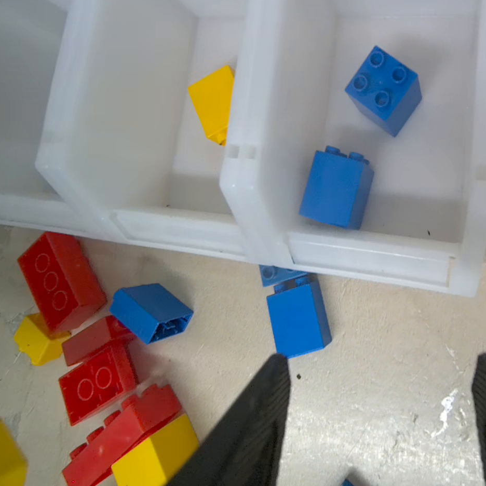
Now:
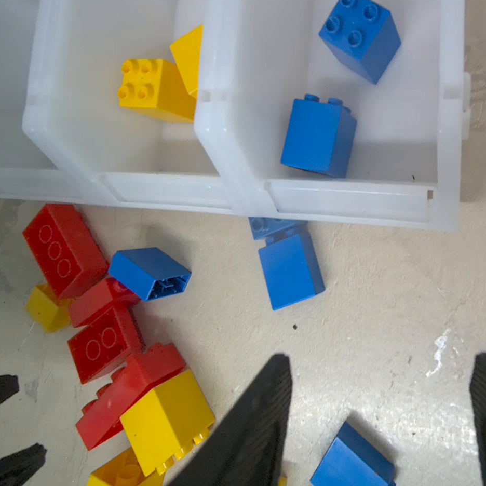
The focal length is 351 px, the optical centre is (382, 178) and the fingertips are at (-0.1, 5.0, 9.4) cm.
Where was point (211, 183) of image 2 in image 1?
[227, 229]
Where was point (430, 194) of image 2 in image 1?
[451, 261]
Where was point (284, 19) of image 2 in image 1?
[310, 71]
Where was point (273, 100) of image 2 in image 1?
[295, 150]
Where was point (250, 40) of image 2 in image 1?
[279, 96]
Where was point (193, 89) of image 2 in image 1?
[216, 137]
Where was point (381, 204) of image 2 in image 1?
[401, 265]
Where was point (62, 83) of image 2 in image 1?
[80, 120]
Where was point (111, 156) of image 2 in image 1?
[122, 192]
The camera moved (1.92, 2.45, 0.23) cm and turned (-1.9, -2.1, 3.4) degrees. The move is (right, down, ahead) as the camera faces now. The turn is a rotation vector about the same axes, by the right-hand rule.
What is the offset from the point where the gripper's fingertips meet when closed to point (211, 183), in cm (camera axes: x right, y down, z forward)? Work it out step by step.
Same point in image 1: (227, 229)
Lens distortion: small
With the camera's turn undone = (227, 229) rotated by (1.9, 2.1, -3.4) degrees = (246, 225)
Parallax in y = 225 − 183 = 42 px
Pixels from centre = 225 − 178 = 47 px
Depth = (focal length × move down − pixels from centre × move ahead) ÷ parallax = (351 × 2.45 − 47 × 0.23) ÷ 42 = (859.95 − 10.81) ÷ 42 = 849.14 ÷ 42 = 20.2 cm
Right of the camera = (x − centre x) × depth ÷ focal length = (211 − 382) × 20.2 ÷ 351 = -9.8 cm
Down from the camera = (y − centre y) × depth ÷ focal length = (183 − 178) × 20.2 ÷ 351 = 0.3 cm
From the fingertips = (right, down, depth) − fingertips = (-9.8, 0.3, 20.2) − (-0.1, 5.0, 9.4) = (-9.7, -4.7, 10.8) cm
Between the fingers? no
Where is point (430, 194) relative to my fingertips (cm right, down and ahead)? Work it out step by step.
Same point in image 1: (451, 261)
Lens distortion: small, but non-square pixels can throw off triangulation
Depth ≈ 18.0 cm
Right of the camera = (x − centre x) × depth ÷ focal length = (430 − 382) × 18.0 ÷ 351 = 2.5 cm
Down from the camera = (y − centre y) × depth ÷ focal length = (194 − 178) × 18.0 ÷ 351 = 0.8 cm
From the fingertips = (right, down, depth) − fingertips = (2.5, 0.8, 18.0) − (-0.1, 5.0, 9.4) = (2.6, -4.2, 8.6) cm
Between the fingers? no
